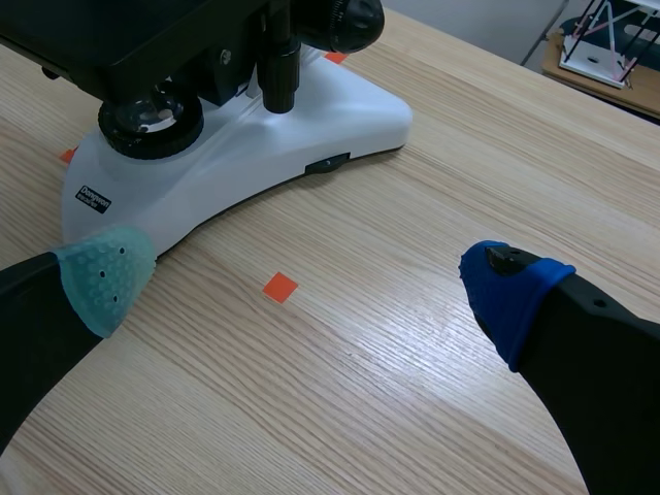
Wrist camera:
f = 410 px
From the camera, the spot at pixel <592, 36> is more distant than the spot at pixel <573, 397> by 94.4 centimetres.
The z-distance from the camera to the spot at pixel <591, 382> is 7.4 centimetres.
Seen from the camera, the spot at pixel <634, 464> lies at a depth of 6.5 centimetres.
The spot at pixel <72, 67> is at a depth of 14.1 centimetres.
The spot at pixel <417, 102> sits 41.5 centimetres from the camera.
